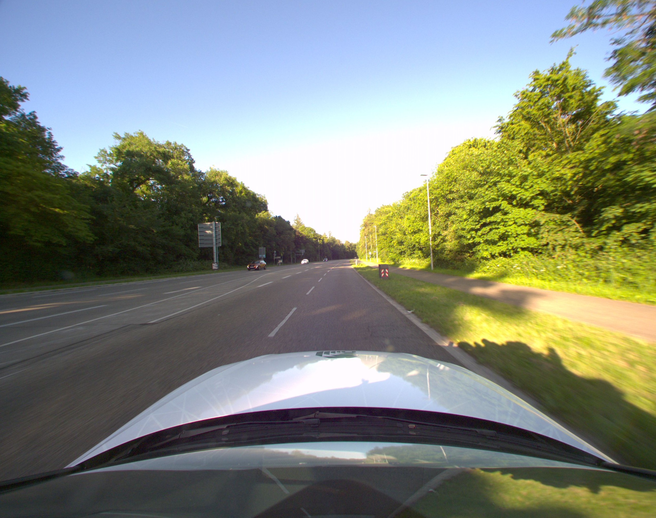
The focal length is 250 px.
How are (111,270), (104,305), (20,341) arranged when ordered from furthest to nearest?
1. (111,270)
2. (104,305)
3. (20,341)

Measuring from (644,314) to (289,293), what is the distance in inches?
414

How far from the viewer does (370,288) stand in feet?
41.2

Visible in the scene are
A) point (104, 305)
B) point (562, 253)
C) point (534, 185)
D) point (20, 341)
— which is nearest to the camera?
point (20, 341)

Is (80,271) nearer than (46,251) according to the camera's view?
No

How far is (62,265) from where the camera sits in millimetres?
19443

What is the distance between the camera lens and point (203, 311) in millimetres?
7565

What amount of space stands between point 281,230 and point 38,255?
54.6 m

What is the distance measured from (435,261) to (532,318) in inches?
796

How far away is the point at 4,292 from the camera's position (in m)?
13.3

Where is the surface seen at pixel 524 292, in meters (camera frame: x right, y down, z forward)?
(6.90, 1.25, 8.82)

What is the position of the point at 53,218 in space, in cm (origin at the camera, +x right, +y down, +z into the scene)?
(-2031, -283, 1787)

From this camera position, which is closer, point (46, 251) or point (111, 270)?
point (46, 251)

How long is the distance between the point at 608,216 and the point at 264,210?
236 feet

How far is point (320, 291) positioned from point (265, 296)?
8.71 ft

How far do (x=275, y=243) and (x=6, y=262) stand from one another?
55.2 m

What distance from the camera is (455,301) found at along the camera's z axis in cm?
791

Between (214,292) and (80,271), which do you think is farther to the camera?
(80,271)

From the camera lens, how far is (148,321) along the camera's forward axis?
21.0 ft

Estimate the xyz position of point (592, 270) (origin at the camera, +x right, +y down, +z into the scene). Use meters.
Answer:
(9.28, 0.45, 8.76)

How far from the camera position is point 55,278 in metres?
18.7

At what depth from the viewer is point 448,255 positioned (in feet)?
65.2

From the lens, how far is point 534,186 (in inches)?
494
